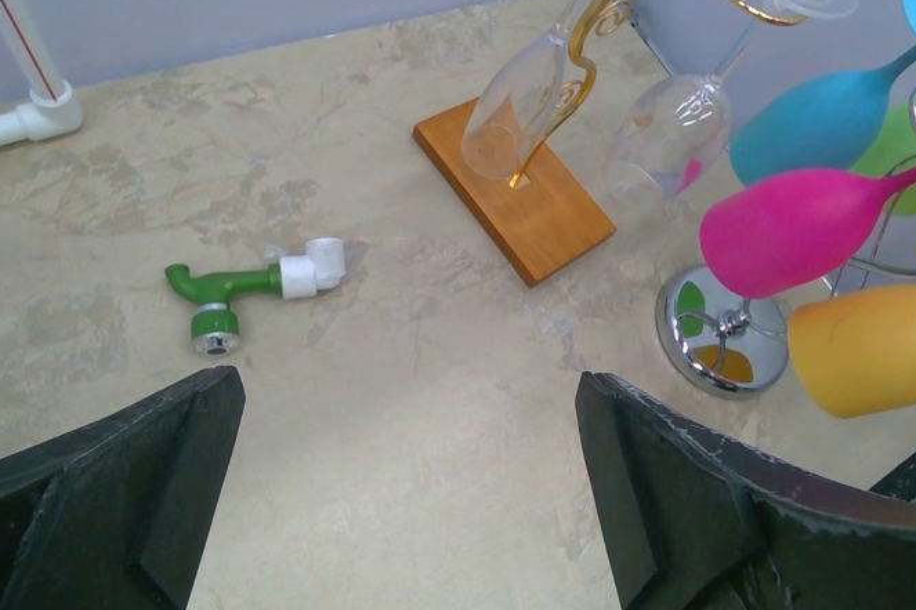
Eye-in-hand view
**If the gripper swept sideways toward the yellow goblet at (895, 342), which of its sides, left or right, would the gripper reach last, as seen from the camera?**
Right

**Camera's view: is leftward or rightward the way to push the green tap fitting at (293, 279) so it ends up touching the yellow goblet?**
Rightward

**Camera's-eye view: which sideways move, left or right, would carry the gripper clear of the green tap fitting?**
Right

